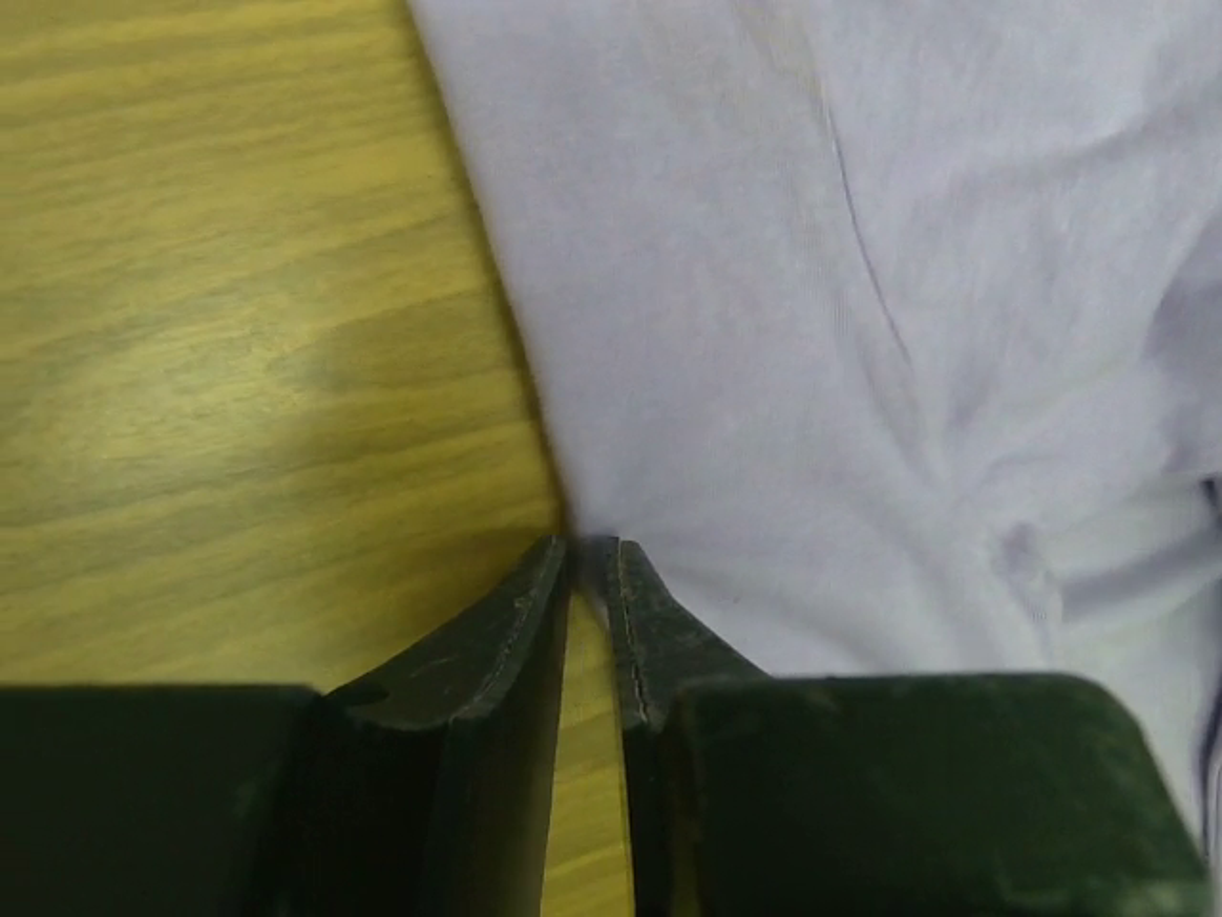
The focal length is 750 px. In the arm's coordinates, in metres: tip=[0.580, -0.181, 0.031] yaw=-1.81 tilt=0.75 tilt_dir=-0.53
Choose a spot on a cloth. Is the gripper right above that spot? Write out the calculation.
Cloth: at (863, 268)
Going straight down, the gripper lands at: (585, 548)
Offset right in the image: about 0.058 m
Offset up in the image: about 0.056 m
Image right, in the arm's axes = (cos(yaw), sin(yaw)) = (cos(-1.81), sin(-1.81)) = (-0.237, -0.972)
Image up, in the arm's axes = (-sin(yaw), cos(yaw)) = (0.972, -0.237)
Move = offset right * image right + offset up * image up = 0.058 * (-0.237, -0.972) + 0.056 * (0.972, -0.237) = (0.041, -0.070) m
Target = tip + move = (0.580, -0.181) + (0.041, -0.070) = (0.621, -0.251) m
Distance to move = sqrt(0.041^2 + (-0.070)^2) = 0.081 m
Lined up (within 0.02 m)? 0.081 >= 0.02, so no
